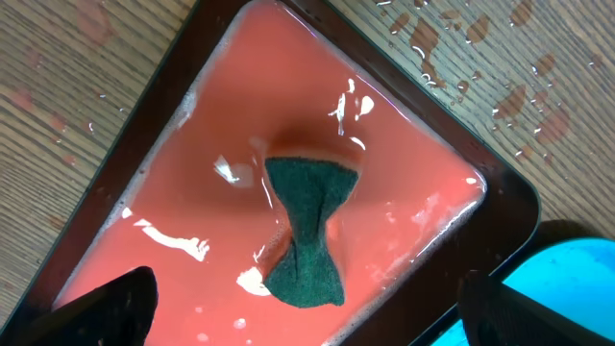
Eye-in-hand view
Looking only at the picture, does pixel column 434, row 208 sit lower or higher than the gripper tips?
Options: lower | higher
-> higher
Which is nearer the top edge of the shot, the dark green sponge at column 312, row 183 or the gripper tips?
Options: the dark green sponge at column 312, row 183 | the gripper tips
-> the dark green sponge at column 312, row 183
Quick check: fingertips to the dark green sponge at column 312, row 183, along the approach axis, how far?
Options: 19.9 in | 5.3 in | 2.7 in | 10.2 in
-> 2.7 in
